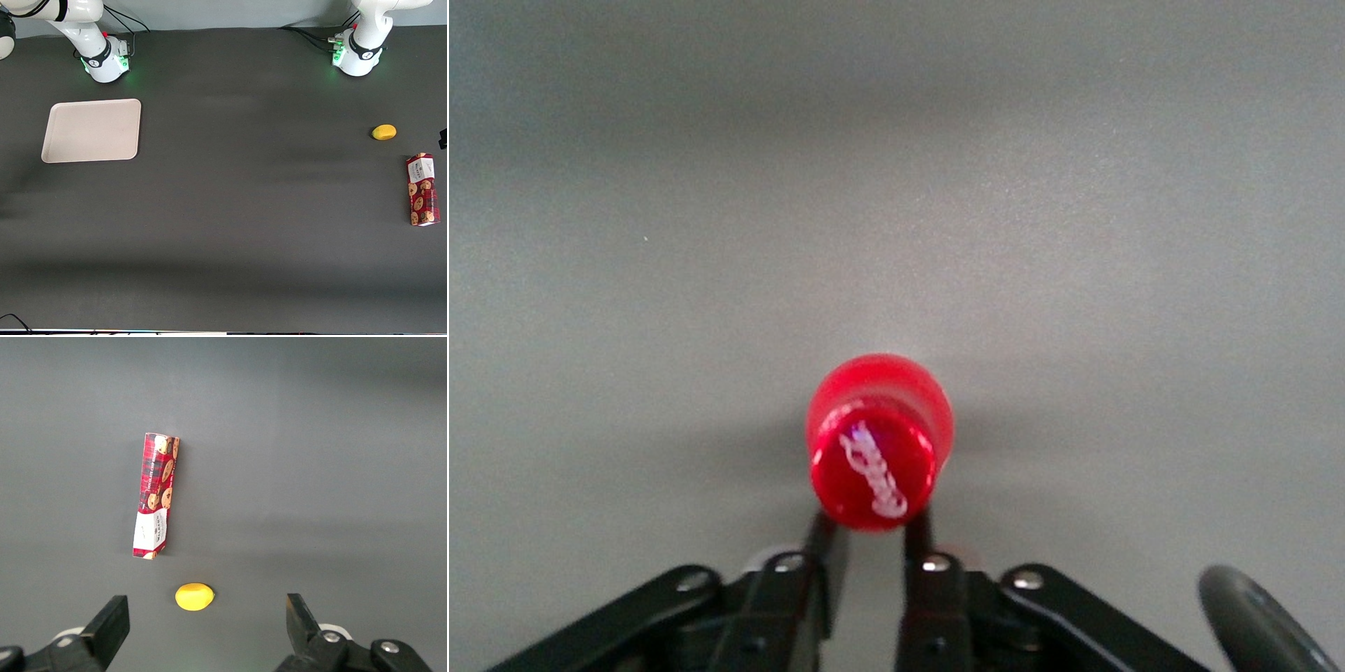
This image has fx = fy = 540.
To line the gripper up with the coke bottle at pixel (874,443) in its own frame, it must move 1.0 inches up.
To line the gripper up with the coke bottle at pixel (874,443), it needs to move 0.1 inches to the right.
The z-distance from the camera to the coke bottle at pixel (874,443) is 5.7 inches.
